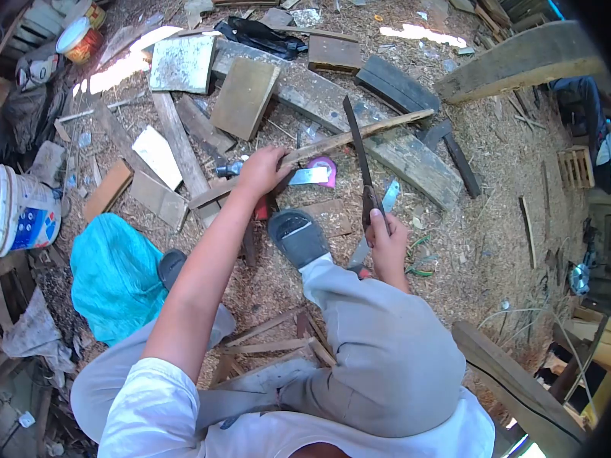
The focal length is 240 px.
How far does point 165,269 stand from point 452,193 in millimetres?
904

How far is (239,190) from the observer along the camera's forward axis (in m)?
0.433

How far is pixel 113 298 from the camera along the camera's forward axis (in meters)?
0.457

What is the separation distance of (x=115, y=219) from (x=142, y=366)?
51.9cm

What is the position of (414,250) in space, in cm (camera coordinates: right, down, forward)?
(34.2, 6.5, 67.4)

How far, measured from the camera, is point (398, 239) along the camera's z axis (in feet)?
1.298

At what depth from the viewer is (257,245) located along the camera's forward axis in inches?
24.97

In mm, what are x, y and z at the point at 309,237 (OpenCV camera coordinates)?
(9, 20, 591)

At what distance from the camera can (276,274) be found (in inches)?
25.33

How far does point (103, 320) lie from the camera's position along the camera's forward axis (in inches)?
16.00

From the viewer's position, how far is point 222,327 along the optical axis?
0.530 metres

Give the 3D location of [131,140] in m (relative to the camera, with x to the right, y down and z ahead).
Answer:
(-0.547, -0.289, 0.556)

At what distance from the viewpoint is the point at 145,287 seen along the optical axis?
517mm

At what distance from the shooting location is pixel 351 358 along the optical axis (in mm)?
210

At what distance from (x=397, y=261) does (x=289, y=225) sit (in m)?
0.291
